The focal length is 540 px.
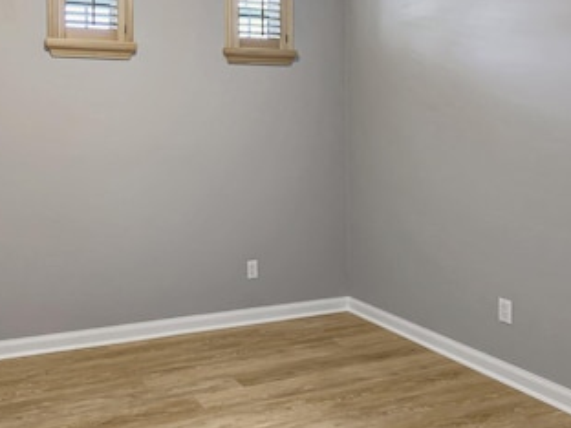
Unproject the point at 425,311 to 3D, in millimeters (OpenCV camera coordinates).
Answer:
(796, 574, 3541)

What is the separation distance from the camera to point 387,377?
3.03 m

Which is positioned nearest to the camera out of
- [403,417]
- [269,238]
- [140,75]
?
[403,417]

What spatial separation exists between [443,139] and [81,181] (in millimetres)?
2113

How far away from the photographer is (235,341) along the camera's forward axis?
11.1ft

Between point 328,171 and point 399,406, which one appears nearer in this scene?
point 399,406

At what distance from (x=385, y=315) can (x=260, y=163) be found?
50.7 inches

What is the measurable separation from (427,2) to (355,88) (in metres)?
0.76

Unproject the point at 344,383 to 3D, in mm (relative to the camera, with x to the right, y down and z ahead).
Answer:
(269, 845, 2925)

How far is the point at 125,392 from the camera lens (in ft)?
8.60

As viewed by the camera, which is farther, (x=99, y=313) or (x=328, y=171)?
(x=328, y=171)

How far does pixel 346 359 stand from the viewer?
10.6 feet

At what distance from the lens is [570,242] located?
277 cm

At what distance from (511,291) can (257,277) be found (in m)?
1.48

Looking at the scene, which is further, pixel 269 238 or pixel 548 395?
pixel 269 238

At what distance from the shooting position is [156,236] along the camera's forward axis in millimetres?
3333

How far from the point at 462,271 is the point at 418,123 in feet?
2.94

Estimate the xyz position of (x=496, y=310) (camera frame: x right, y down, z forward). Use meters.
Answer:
(1.05, 0.48, 3.12)

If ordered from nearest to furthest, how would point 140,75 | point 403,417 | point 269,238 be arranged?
point 403,417 → point 140,75 → point 269,238

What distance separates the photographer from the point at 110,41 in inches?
119

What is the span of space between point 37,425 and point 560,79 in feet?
9.15

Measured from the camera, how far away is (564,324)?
9.28ft

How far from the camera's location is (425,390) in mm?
2902
